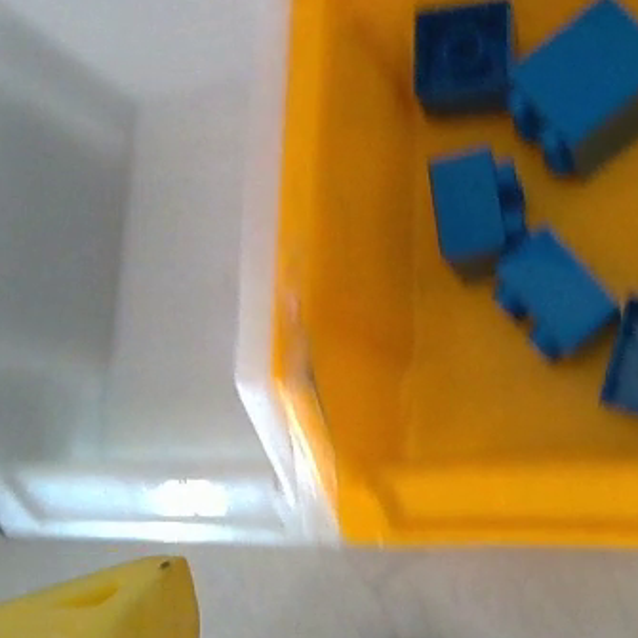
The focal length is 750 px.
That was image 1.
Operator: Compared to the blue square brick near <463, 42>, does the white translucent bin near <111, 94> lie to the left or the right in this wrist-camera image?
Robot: left
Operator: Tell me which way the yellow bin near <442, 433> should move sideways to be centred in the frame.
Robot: left
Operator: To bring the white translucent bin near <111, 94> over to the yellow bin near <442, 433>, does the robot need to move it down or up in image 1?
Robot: down
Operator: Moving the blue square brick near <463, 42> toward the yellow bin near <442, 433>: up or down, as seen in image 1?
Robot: down
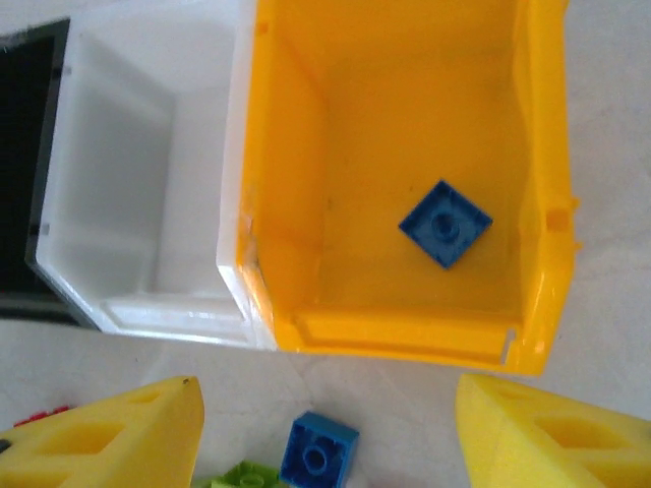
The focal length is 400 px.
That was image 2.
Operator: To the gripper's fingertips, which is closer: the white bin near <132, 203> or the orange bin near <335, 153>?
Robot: the orange bin
